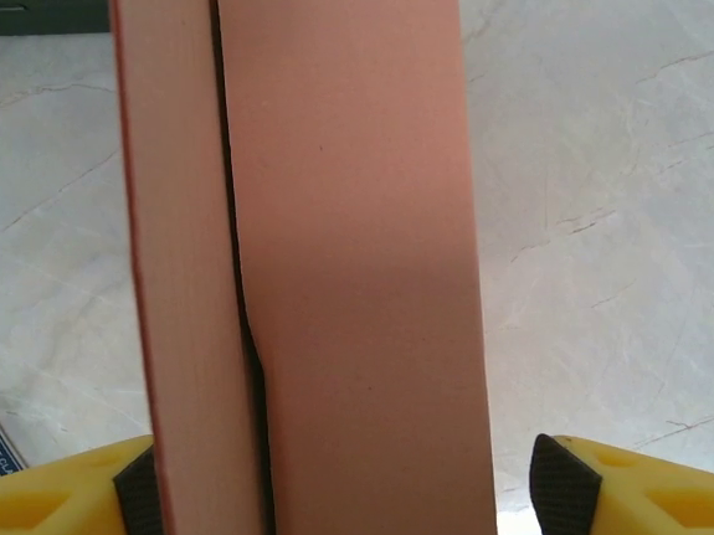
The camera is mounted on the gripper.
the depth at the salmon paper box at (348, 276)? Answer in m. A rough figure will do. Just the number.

0.08

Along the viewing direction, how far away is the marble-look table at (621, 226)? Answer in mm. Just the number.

173

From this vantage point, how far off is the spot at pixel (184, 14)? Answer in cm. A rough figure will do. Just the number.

6

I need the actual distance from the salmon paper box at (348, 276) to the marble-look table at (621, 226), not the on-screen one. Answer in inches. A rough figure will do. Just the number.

5

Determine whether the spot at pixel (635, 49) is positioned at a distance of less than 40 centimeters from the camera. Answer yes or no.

yes

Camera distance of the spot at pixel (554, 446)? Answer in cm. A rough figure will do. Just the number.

8

